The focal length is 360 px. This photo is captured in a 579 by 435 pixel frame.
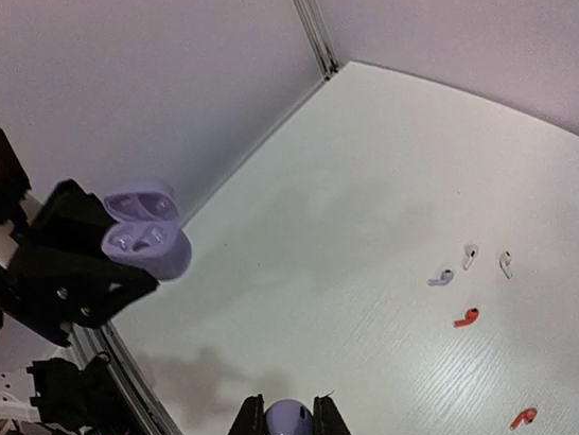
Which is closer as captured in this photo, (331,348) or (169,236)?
(169,236)

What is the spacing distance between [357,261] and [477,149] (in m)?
0.255

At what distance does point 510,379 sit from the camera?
0.315 m

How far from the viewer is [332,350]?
413mm

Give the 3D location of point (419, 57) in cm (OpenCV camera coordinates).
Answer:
(23.5, -28.9, 58.3)

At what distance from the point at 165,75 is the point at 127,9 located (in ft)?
0.432

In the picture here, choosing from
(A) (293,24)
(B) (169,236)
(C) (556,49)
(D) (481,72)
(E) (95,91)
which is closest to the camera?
(B) (169,236)

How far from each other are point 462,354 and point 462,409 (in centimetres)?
6.2

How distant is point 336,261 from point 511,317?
0.237 metres

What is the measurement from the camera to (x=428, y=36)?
52.7 cm

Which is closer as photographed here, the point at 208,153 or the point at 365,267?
the point at 365,267

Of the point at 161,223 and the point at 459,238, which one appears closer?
the point at 161,223

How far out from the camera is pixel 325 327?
1.421ft

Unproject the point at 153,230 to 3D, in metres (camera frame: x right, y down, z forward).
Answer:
(-0.065, 0.006, 0.165)

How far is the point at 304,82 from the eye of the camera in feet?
2.491

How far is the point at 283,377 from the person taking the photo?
41.4 cm

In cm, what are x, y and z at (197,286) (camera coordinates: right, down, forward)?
(-14.1, 10.7, 53.8)

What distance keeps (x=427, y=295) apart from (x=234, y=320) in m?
0.258

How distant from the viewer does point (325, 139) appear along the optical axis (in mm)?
614

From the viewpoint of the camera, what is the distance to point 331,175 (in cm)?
56.3

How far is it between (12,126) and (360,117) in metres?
0.561

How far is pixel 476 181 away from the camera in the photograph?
462mm

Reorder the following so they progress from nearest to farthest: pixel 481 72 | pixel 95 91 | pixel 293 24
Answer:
pixel 95 91
pixel 481 72
pixel 293 24
